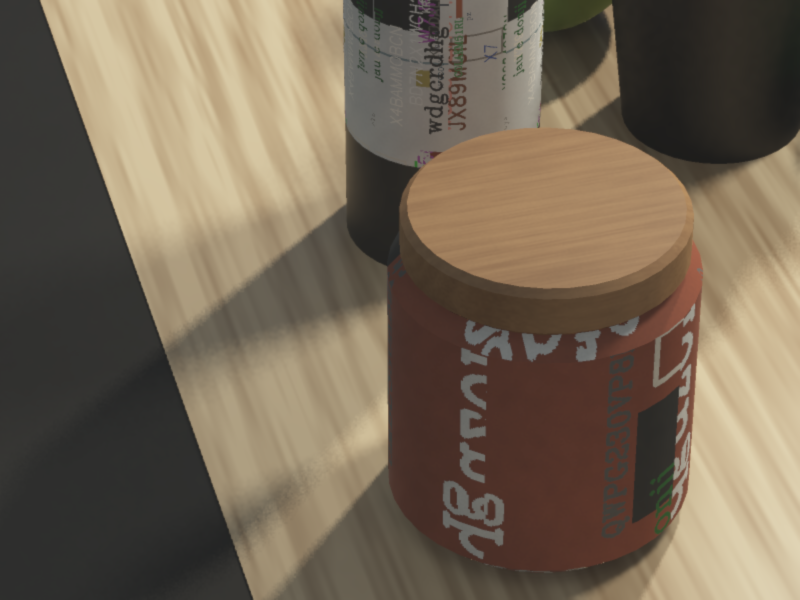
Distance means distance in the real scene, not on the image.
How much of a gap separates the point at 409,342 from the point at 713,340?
14.5 centimetres

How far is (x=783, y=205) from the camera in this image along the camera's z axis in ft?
3.29

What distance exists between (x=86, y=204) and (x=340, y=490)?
16.4 cm

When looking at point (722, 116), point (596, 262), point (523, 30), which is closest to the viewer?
point (596, 262)

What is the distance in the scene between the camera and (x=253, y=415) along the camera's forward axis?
0.92m

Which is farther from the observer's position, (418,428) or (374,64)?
(374,64)

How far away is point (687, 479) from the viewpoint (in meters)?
0.88

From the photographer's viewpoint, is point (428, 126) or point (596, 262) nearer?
point (596, 262)

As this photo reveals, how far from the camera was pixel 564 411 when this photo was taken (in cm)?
82.2

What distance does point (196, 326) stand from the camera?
95.2 cm

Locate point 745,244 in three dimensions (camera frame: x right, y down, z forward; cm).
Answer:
(10.8, -1.7, 98.6)

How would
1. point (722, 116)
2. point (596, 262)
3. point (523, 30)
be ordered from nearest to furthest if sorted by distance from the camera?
point (596, 262)
point (523, 30)
point (722, 116)

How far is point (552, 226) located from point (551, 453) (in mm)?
60

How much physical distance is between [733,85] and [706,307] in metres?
0.08

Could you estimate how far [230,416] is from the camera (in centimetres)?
91.8

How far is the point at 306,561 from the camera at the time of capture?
2.845 ft

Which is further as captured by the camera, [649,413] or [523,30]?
[523,30]

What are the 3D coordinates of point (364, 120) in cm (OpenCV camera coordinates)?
(-1.1, -5.4, 95.2)

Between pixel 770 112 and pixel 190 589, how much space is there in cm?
27.0

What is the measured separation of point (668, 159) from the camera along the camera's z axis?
3.358 ft

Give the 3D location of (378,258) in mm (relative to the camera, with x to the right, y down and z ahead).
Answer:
(-7, -13, 978)

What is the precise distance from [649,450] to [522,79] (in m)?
0.15

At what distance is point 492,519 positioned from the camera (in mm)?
847
